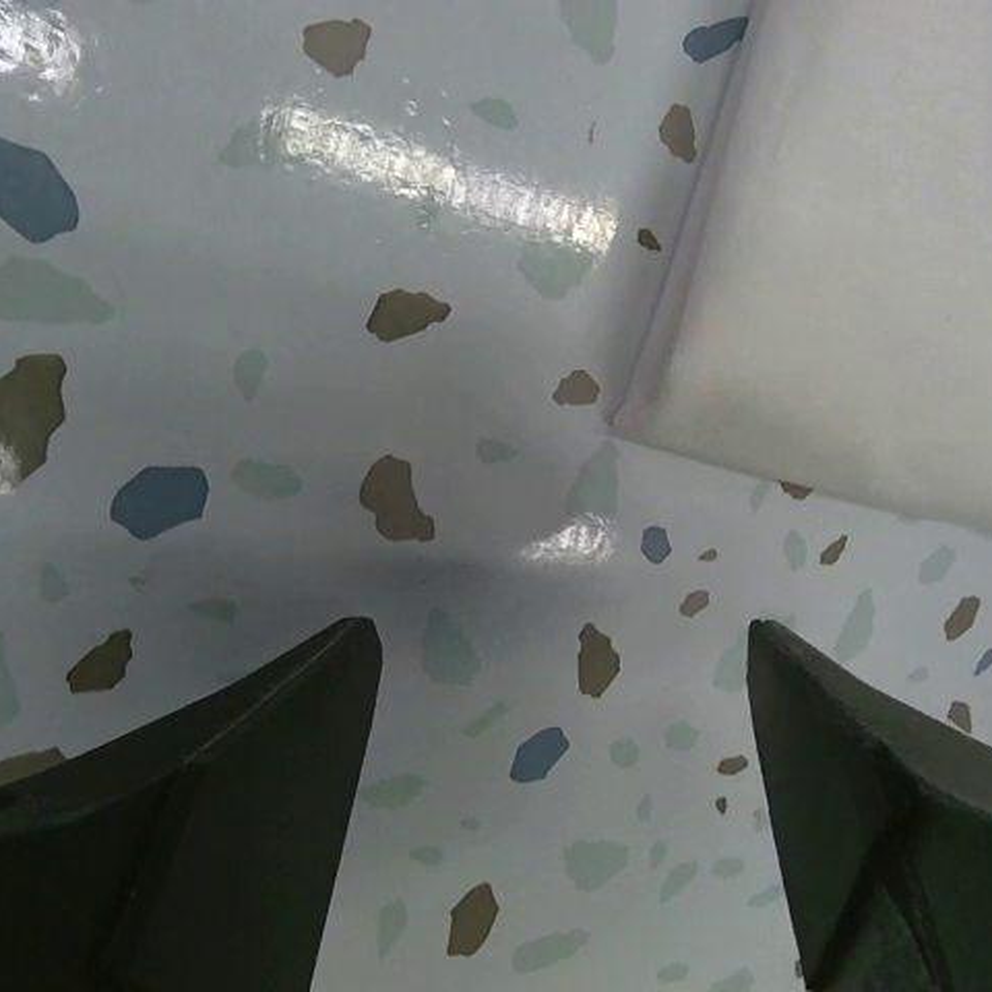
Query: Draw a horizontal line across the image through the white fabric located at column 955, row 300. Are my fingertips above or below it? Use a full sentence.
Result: The fingertips appear below the white fabric located at column 955, row 300 in the image.
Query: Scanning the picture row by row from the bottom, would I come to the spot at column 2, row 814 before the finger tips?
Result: Yes.
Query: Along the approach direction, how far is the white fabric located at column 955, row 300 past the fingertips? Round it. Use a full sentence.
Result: Counting only the direction the gripper points, the white fabric located at column 955, row 300 is ahead of the jaw tips by 0.06 metres.
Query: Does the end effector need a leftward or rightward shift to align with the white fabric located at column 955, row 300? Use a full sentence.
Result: In the photo, the white fabric located at column 955, row 300 is found to the right of the gripper.
